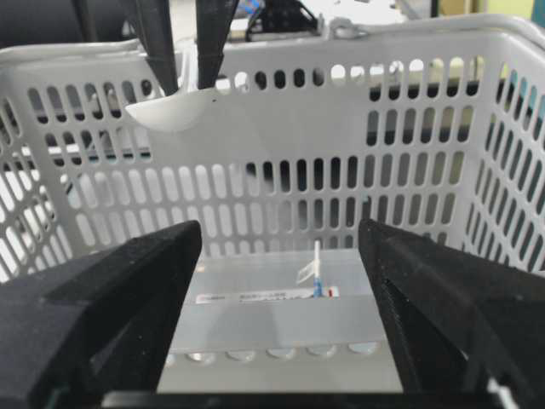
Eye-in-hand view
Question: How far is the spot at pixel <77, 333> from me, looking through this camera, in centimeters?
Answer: 8.2 cm

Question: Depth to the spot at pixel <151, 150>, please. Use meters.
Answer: 0.484 m

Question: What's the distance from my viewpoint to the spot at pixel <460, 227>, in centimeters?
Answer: 51.4 cm

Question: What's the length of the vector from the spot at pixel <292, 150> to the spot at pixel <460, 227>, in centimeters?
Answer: 17.4 cm

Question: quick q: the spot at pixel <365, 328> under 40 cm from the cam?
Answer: yes

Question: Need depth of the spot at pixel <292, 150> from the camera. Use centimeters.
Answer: 48.7 cm

